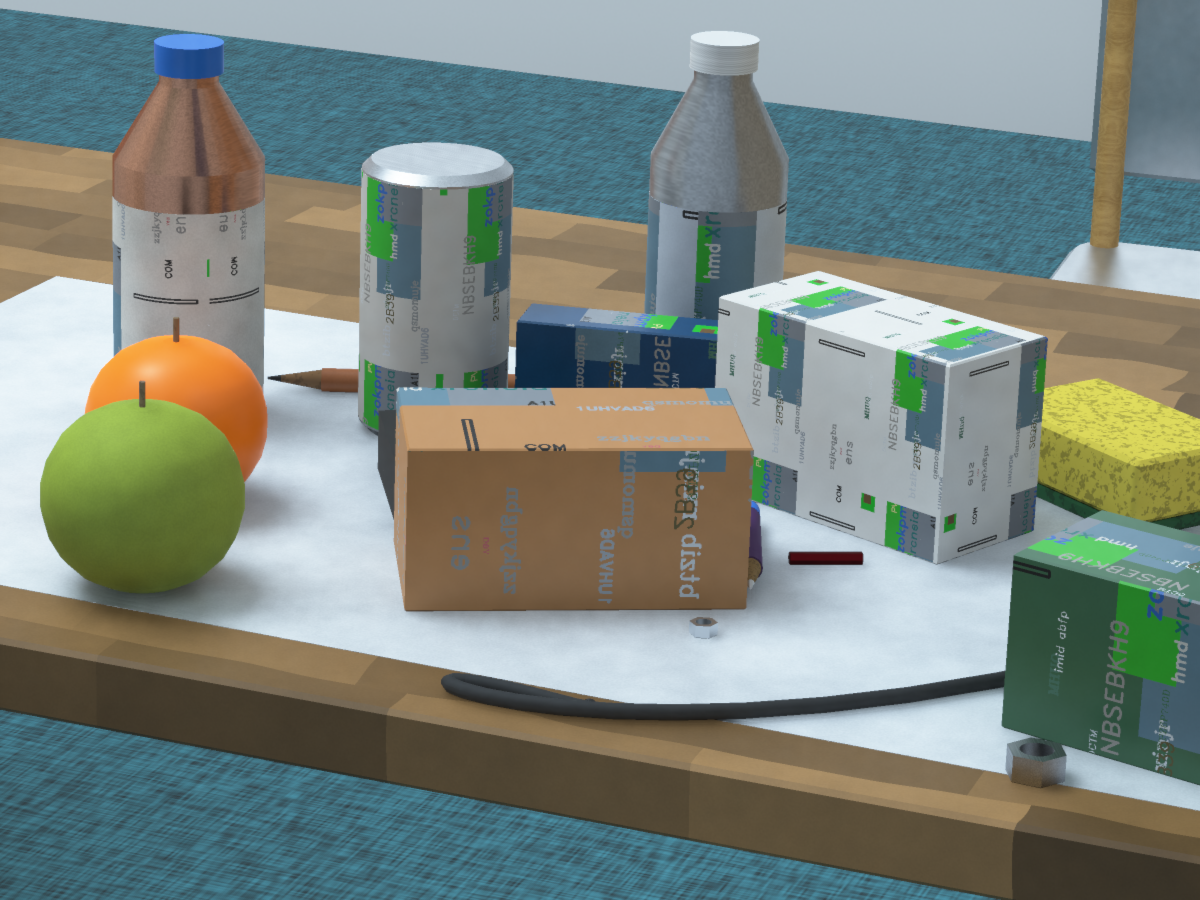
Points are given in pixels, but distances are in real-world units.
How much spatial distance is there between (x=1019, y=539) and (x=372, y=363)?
0.30 meters

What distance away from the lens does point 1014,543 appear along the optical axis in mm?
1621

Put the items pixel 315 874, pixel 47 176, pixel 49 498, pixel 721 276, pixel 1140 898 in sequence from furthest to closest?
pixel 315 874 > pixel 47 176 > pixel 721 276 > pixel 49 498 > pixel 1140 898

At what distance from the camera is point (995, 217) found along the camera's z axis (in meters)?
5.72

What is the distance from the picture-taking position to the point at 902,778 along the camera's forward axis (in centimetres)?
138.4

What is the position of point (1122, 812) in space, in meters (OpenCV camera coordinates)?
(0.182, 0.126, 1.363)

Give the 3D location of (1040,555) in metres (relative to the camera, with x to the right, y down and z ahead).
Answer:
(0.158, 0.038, 1.408)

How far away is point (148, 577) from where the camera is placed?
4.942ft

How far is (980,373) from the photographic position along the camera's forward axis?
158.1 centimetres

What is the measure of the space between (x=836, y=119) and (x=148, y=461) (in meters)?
4.82

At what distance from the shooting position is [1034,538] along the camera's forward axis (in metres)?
1.63

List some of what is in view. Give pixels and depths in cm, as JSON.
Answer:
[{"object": "box", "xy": [571, 499], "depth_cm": 151.4}, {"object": "sponge", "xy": [1118, 455], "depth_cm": 162.9}]

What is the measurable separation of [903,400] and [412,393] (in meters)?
0.20

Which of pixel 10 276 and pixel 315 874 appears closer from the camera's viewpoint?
pixel 10 276

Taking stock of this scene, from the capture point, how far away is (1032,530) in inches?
64.34

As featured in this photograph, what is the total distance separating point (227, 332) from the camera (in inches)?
67.17

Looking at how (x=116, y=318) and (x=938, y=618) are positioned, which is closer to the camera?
(x=938, y=618)

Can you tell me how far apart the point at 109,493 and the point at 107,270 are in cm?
48.4
